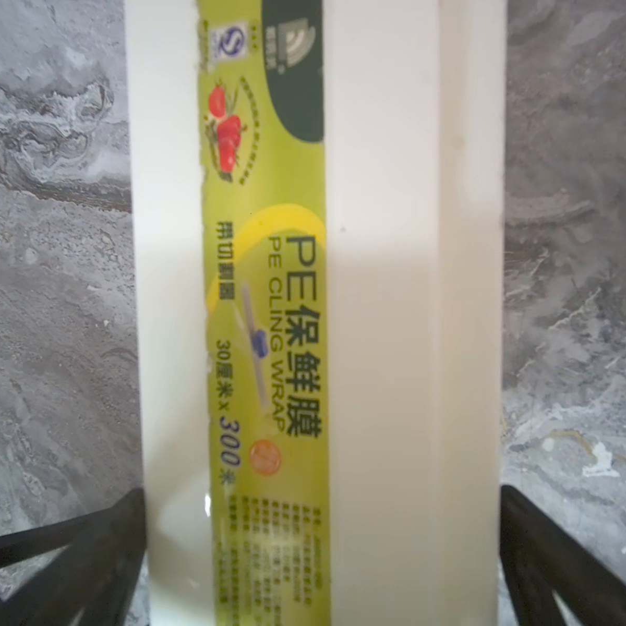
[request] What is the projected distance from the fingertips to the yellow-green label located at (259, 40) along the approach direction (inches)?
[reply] 1.0
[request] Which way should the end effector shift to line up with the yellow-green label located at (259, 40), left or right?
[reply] left
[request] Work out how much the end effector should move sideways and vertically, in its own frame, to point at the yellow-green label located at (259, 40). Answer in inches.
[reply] left by 0.6, up by 4.0
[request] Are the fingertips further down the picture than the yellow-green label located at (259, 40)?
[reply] yes
